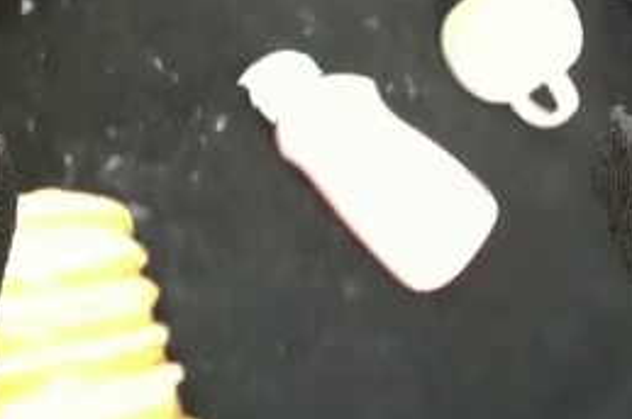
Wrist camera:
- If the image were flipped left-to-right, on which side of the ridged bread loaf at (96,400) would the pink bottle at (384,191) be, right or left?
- left
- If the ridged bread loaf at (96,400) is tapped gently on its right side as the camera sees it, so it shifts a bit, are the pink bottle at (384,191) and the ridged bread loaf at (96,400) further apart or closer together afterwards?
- further apart
